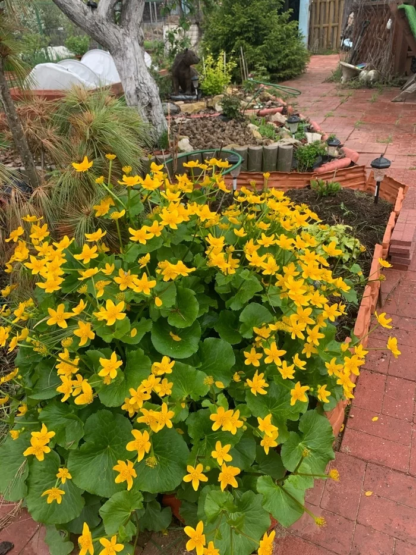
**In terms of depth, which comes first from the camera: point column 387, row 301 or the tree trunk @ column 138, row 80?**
Point column 387, row 301.

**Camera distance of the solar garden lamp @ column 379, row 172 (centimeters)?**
Approx. 337 centimetres.

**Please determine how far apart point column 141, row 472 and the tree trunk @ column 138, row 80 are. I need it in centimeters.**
Approx. 318 centimetres.

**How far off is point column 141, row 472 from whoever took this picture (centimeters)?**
Approx. 195 centimetres.

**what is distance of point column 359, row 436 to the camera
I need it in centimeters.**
Approx. 237 centimetres.

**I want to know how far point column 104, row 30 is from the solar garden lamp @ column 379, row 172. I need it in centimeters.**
Approx. 225 centimetres.

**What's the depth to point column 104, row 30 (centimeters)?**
Approx. 387 centimetres.

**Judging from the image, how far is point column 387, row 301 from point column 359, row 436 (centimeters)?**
Approx. 88 centimetres.

